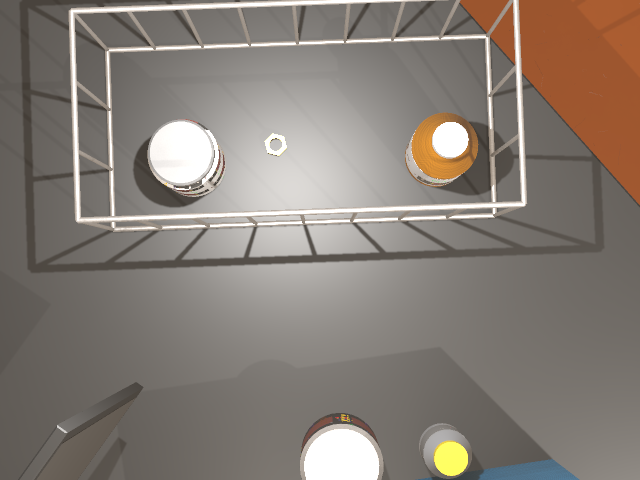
range to the nut at pixel (269, 141) - 1.31 m
the jar at pixel (186, 157) depth from viewpoint - 1.20 m
sensor-to-bottle at pixel (445, 451) distance - 1.22 m
